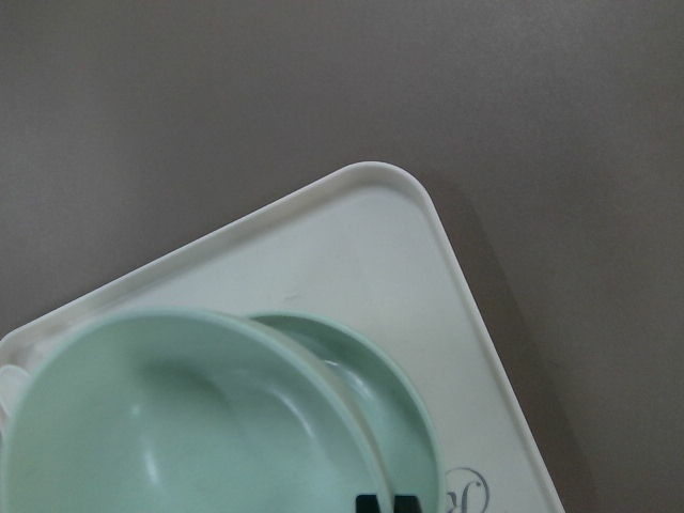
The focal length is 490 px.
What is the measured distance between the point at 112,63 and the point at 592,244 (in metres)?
0.30

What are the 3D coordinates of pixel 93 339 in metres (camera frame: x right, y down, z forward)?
(-0.094, 0.032, 0.186)

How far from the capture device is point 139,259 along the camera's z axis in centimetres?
30.2

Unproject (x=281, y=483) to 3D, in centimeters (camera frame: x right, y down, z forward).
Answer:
(-2.4, 8.8, 19.1)

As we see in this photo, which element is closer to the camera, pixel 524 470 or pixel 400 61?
pixel 524 470

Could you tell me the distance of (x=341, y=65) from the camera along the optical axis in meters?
0.27

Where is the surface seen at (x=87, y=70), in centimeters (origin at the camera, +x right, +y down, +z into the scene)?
(-16.6, -12.0, 31.9)

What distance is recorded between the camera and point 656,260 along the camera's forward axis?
0.22 m

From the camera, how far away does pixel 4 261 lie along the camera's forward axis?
0.34 m

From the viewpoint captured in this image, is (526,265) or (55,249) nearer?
(526,265)

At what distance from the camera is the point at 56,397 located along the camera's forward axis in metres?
0.19

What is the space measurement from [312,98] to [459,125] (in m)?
0.08

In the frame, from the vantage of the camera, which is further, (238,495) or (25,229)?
(25,229)

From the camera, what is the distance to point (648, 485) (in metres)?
0.22

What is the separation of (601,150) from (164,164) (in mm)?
238

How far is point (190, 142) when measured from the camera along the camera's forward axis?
293mm

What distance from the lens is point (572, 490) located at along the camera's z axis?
226 millimetres

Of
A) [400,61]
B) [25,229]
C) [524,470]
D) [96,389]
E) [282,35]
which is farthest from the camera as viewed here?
[25,229]

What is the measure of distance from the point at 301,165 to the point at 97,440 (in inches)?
6.38

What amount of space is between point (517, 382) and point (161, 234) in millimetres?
215

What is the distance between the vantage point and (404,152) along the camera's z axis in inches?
9.99

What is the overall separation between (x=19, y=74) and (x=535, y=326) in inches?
14.37

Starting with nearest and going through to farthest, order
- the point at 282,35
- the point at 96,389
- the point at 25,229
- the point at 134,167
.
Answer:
the point at 96,389 → the point at 282,35 → the point at 134,167 → the point at 25,229
